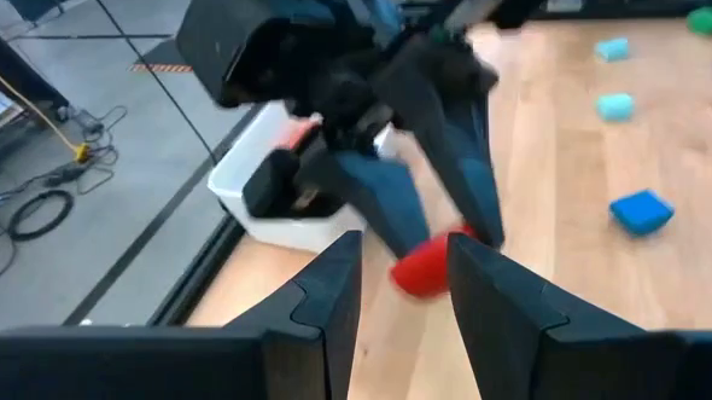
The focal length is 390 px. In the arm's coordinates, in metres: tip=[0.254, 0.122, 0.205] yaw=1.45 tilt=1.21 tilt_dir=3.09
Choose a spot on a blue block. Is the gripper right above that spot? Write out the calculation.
Blue block: at (641, 212)
Spot straight below the gripper: below the picture
Gap right in the picture: about 0.190 m
Gap up in the picture: about 0.164 m
Picture right, in the arm's axes = (cos(yaw), sin(yaw)) = (cos(1.45), sin(1.45)) = (0.121, 0.993)
Picture up, in the arm's axes = (-sin(yaw), cos(yaw)) = (-0.993, 0.121)
Move = gap right * picture right + gap up * picture up = 0.190 * (0.121, 0.993) + 0.164 * (-0.993, 0.121) = (-0.140, 0.209) m
Target = tip + move = (0.254, 0.122) + (-0.140, 0.209) = (0.114, 0.331) m
Distance to move = sqrt((-0.140)^2 + 0.209^2) = 0.252 m
Lined up (within 0.02 m)? 0.252 >= 0.02, so no
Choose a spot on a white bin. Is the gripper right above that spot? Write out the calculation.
White bin: at (309, 235)
Spot straight below the gripper: below the picture
Gap right in the picture: about -0.097 m
Gap up in the picture: about 0.171 m
Picture right, in the arm's axes = (cos(yaw), sin(yaw)) = (cos(1.45), sin(1.45)) = (0.121, 0.993)
Picture up, in the arm's axes = (-sin(yaw), cos(yaw)) = (-0.993, 0.121)
Move = gap right * picture right + gap up * picture up = -0.097 * (0.121, 0.993) + 0.171 * (-0.993, 0.121) = (-0.182, -0.076) m
Target = tip + move = (0.254, 0.122) + (-0.182, -0.076) = (0.072, 0.046) m
Distance to move = sqrt((-0.182)^2 + (-0.076)^2) = 0.197 m
Lined up (within 0.02 m)? 0.197 >= 0.02, so no
